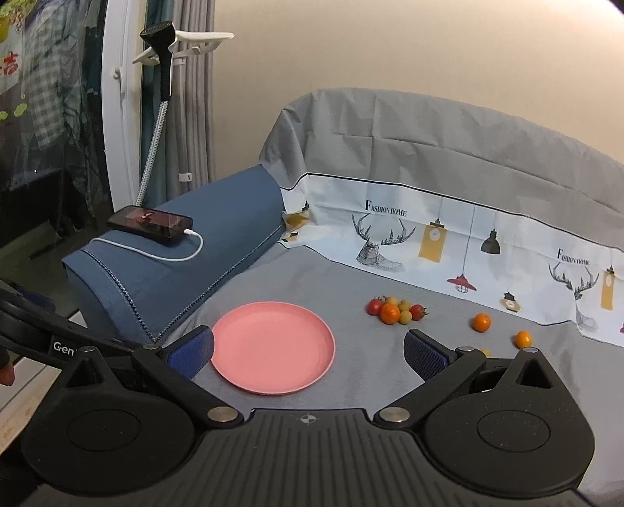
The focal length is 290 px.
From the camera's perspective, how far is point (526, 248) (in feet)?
2.09

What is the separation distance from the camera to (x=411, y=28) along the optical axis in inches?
26.03

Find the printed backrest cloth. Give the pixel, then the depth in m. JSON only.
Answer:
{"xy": [449, 234], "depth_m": 0.726}

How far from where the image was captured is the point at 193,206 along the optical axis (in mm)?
559

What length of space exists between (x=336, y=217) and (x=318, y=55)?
1.886 feet

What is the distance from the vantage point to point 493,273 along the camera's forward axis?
66.0 centimetres

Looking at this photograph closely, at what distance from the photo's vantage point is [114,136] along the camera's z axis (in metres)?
0.90

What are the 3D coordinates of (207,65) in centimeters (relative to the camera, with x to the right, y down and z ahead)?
(-40.8, -77.8, 92.3)

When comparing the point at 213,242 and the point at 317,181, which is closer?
the point at 213,242

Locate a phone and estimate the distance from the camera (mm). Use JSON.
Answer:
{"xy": [150, 223], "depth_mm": 446}

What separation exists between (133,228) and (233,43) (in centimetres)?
93.1

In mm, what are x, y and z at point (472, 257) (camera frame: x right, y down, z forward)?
(434, -10, 696)

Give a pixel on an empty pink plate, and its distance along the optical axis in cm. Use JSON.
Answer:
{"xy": [273, 346], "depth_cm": 46.1}

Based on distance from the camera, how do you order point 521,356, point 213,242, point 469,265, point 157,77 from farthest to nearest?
point 157,77 → point 469,265 → point 213,242 → point 521,356

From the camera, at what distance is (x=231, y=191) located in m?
0.66

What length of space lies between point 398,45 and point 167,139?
0.82 m

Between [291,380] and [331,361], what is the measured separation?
0.07m

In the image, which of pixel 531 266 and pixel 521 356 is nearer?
pixel 521 356

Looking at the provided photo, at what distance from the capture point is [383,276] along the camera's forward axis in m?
0.67

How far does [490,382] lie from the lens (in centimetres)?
7.5
